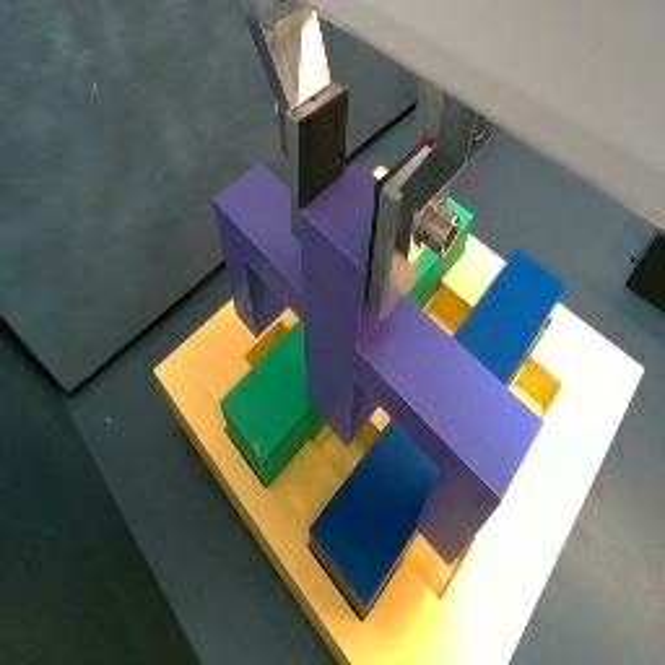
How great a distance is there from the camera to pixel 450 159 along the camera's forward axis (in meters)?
0.107

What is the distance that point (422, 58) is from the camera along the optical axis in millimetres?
74

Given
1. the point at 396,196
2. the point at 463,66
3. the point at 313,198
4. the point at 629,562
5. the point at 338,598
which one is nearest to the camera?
the point at 463,66

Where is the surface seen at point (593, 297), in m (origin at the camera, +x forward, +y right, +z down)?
(0.364, 0.243, -0.026)

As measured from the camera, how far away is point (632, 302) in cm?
36.1

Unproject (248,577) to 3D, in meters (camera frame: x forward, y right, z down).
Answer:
(0.257, -0.049, 0.115)

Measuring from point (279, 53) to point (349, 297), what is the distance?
6.1cm

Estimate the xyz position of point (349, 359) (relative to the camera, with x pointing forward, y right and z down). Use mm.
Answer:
(164, 10, 7)

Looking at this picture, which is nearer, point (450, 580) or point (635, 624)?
point (450, 580)

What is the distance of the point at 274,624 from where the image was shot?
0.803ft

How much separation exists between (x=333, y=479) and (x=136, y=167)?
0.814 ft

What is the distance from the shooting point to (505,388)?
5.87 inches

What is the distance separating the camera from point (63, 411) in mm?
302

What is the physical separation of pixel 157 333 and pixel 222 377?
115mm

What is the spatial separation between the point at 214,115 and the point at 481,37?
1.118 ft

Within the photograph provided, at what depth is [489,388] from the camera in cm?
14.9

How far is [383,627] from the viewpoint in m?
0.197

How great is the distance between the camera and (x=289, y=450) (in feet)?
0.749

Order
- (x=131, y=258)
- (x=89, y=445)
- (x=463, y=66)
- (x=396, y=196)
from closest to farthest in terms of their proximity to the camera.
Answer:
(x=463, y=66) → (x=396, y=196) → (x=89, y=445) → (x=131, y=258)

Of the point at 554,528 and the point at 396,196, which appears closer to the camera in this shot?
the point at 396,196

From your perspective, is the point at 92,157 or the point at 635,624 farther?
the point at 92,157

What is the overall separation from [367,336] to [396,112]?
383 mm

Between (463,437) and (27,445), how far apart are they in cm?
24.1
